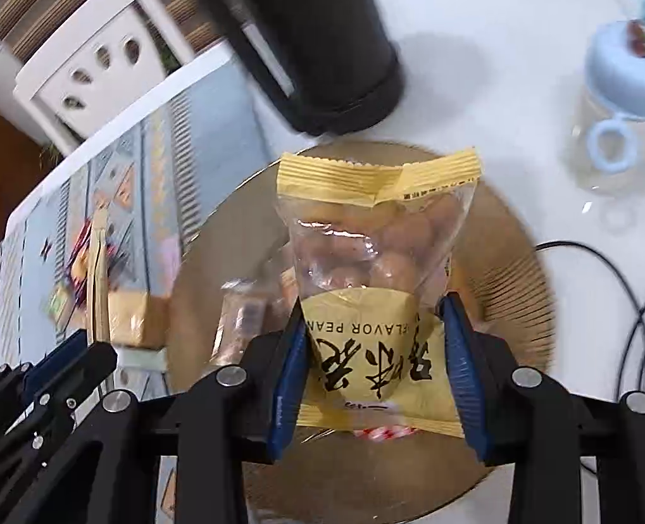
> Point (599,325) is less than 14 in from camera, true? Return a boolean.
true
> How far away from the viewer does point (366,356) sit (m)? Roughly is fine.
0.10 m
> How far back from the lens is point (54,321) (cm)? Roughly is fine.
48 cm
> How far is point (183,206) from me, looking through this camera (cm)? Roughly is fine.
43 cm
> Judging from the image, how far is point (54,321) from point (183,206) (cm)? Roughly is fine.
29 cm
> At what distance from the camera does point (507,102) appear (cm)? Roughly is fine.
32 cm
